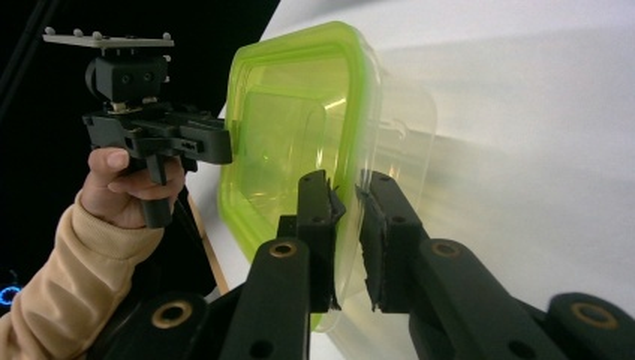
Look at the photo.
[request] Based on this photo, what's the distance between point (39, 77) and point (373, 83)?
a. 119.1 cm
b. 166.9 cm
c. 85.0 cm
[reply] a
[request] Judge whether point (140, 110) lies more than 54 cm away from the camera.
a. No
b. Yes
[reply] a
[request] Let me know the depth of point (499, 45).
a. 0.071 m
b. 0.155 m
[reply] b
